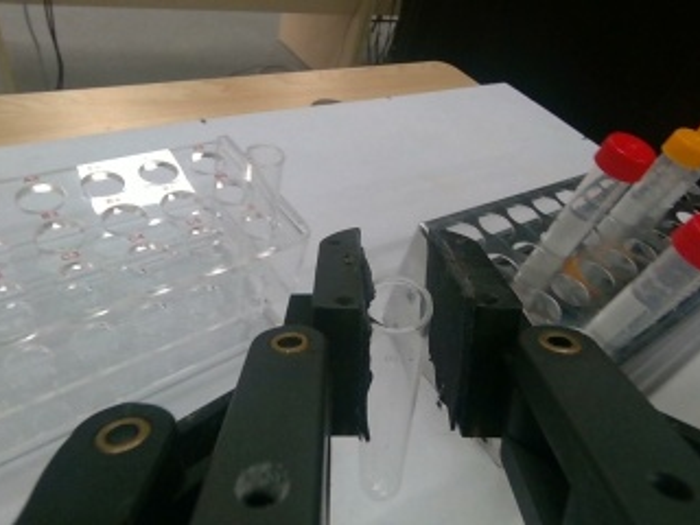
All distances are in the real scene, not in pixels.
How far is point [208, 219] located from point [687, 407]?
~11.7 inches

Estimate, in the real 3D scene, the distance from point [622, 114] to point [29, 488].
~45.5 inches

Looking at this photo, is point [687, 407] farther from the camera than point [217, 222]?
yes

What's the length of the vector from point [86, 235] to point [438, 49]?
~54.6 inches

Is point [438, 49] nearer the camera than point [208, 219] is?
no

In terms of depth, which comes first from the camera: point [622, 114] or point [86, 235]?
point [86, 235]

What's the distance to point [29, 488] from the camera position?
~7.0 inches

